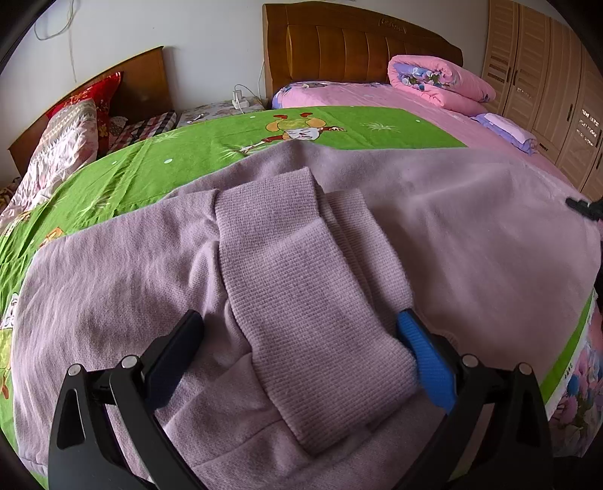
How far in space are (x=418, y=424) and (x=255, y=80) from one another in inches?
63.96

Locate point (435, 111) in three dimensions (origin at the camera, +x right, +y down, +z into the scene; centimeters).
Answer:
(65.2, -65.9, 83.9)

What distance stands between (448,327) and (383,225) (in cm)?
8.6

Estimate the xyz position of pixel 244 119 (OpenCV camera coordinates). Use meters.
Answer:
(-0.099, -0.229, 0.361)

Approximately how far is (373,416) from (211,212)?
0.141 m

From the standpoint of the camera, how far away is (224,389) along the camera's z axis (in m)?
0.086

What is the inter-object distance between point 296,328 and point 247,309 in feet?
0.081

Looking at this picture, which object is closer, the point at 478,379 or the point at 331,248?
the point at 478,379

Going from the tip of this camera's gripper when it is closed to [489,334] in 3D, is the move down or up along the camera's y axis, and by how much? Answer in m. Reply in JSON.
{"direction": "down", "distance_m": 0.021}

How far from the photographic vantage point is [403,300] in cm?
11.0

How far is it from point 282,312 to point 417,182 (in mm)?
178

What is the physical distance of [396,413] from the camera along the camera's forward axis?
80mm

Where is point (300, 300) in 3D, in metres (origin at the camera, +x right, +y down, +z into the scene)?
(0.000, 0.024, 0.108)

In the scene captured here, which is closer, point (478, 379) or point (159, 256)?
point (478, 379)

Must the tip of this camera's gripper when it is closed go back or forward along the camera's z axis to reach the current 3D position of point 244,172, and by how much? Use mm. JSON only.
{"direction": "forward", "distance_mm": 60}

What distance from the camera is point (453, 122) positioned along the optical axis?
0.761 m

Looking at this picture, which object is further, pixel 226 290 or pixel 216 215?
pixel 216 215

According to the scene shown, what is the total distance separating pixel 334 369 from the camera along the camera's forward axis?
3.55 inches

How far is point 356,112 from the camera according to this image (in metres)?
0.403

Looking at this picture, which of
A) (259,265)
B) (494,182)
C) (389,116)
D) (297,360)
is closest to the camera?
(297,360)

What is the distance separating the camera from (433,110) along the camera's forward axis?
84.8cm

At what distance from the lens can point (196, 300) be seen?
113 mm

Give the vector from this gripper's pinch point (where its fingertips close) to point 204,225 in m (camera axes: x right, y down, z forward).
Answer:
(-0.059, -0.049, 0.004)

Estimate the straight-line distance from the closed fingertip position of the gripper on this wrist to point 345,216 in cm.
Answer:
6.1

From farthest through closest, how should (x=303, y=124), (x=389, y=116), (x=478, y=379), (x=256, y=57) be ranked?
(x=256, y=57)
(x=389, y=116)
(x=303, y=124)
(x=478, y=379)

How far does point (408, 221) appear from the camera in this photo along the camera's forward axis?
0.546 feet

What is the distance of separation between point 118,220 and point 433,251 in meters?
0.237
